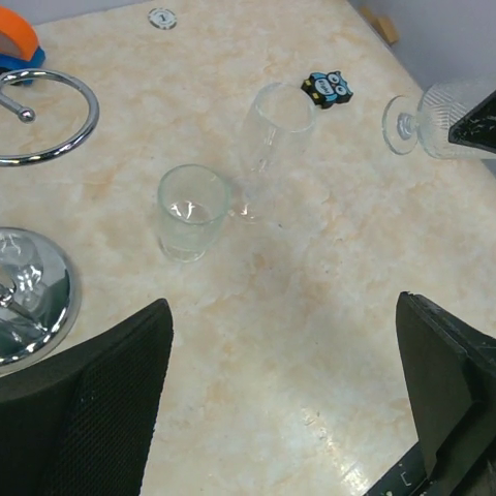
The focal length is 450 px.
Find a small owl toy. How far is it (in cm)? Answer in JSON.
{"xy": [327, 90], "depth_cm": 66.6}
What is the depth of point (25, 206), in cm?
48.7
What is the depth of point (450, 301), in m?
0.602
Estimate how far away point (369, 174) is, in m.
0.649
